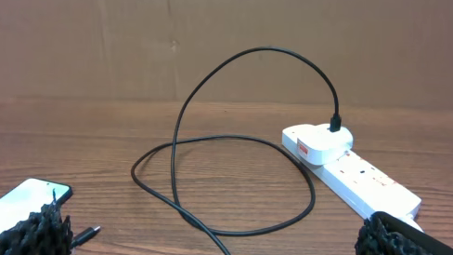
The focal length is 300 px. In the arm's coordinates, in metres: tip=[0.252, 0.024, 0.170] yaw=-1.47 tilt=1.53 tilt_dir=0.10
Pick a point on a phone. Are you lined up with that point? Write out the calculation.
Phone: at (6, 214)
Going straight down, the gripper lands: below the image
Offset right in the image ≈ -0.251 m
Offset up in the image ≈ 0.184 m
Image right, in the arm's axes = (cos(yaw), sin(yaw)) = (cos(-1.47), sin(-1.47)) = (0.101, -0.995)
Image up, in the arm's axes = (-sin(yaw), cos(yaw)) = (0.995, 0.101)
Move = offset right × image right + offset up × image up = -0.251 × (0.101, -0.995) + 0.184 × (0.995, 0.101) = (0.158, 0.268) m
New position = tip + move = (0.252, 0.024) + (0.158, 0.268) = (0.410, 0.292) m
Distance to move = √(0.158² + 0.268²) = 0.311 m
Lined up (within 0.02 m)? 0.311 ≥ 0.02, so no
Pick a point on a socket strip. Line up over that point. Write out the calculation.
Socket strip: at (359, 172)
Going straight down, the gripper lands: below the image
Offset right in the image ≈ 0.166 m
Offset up in the image ≈ 0.230 m
Image right, in the arm's axes = (cos(yaw), sin(yaw)) = (cos(-1.47), sin(-1.47)) = (0.101, -0.995)
Image up, in the arm's axes = (-sin(yaw), cos(yaw)) = (0.995, 0.101)
Move = offset right × image right + offset up × image up = 0.166 × (0.101, -0.995) + 0.230 × (0.995, 0.101) = (0.246, -0.142) m
New position = tip + move = (0.252, 0.024) + (0.246, -0.142) = (0.498, -0.118) m
Distance to move = √(0.246² + (-0.142)²) = 0.284 m
Already lined up (within 0.02 m)? 0.284 ≥ 0.02, so no
